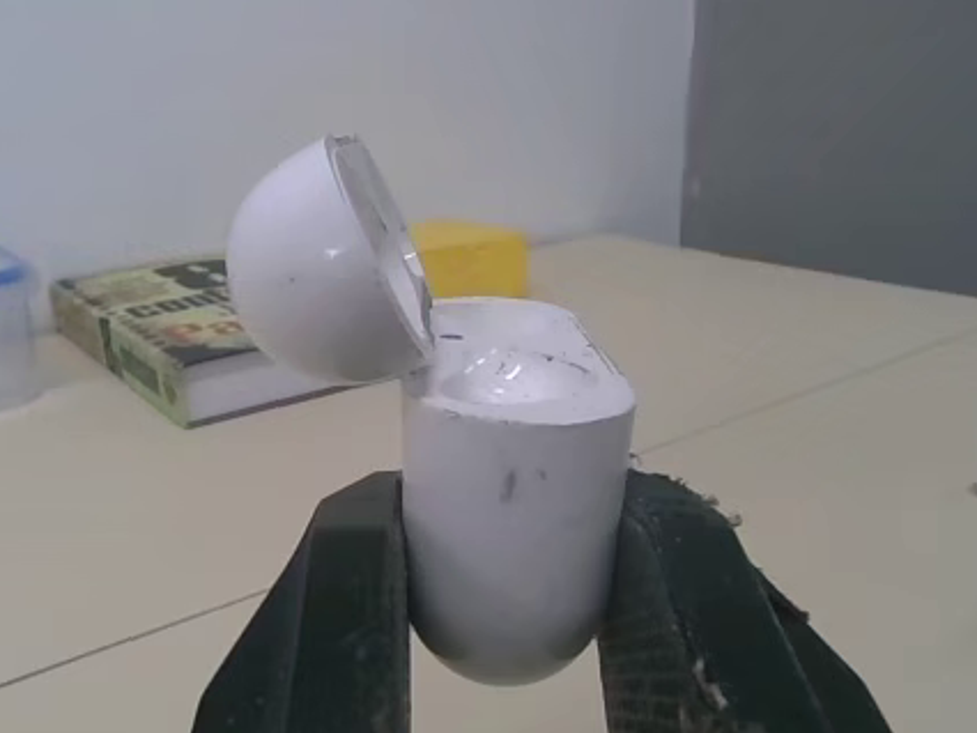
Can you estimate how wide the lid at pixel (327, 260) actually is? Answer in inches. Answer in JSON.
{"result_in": 0.6}

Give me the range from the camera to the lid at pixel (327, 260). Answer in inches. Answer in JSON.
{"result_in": 2.8}

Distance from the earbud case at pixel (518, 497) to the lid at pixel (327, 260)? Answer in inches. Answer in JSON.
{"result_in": 1.0}

